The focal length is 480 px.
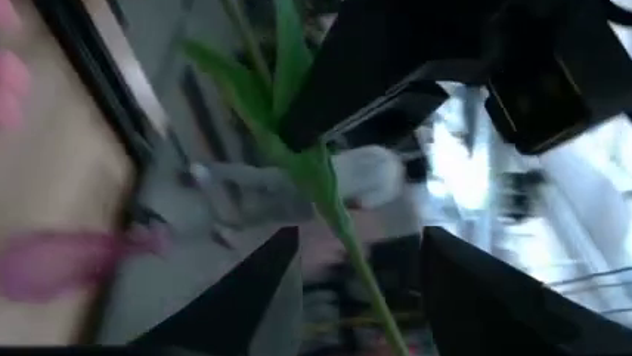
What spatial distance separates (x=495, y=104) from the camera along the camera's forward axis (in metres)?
0.225

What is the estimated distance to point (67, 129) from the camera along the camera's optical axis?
1.857ft

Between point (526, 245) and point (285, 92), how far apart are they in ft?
14.313

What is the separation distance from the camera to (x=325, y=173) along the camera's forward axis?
0.588 feet

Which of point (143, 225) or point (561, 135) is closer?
point (561, 135)

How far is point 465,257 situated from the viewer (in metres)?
0.087

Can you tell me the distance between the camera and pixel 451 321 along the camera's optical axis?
8.7cm

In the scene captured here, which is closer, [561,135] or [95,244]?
[561,135]

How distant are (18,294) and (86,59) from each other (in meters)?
0.310

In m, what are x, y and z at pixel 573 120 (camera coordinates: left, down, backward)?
(-0.105, -0.023, -0.193)

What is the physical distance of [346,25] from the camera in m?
0.168

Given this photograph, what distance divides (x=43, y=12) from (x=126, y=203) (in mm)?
263

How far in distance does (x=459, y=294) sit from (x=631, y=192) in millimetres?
3692

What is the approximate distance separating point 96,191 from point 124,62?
22.0 centimetres

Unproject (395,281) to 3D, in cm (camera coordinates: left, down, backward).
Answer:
(-49.2, 64.2, -301.0)

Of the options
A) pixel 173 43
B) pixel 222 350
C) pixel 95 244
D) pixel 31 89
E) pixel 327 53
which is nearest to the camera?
pixel 222 350

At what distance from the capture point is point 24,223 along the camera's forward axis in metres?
0.470

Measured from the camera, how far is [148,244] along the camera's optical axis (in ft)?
1.433

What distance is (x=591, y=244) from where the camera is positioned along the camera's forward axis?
3.395 meters

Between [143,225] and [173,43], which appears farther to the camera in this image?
[173,43]

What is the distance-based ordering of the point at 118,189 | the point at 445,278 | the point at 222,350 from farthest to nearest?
the point at 118,189 > the point at 445,278 > the point at 222,350

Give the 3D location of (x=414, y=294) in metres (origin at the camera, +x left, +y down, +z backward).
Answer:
(-0.590, 0.699, -2.902)

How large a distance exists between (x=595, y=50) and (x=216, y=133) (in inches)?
153.62
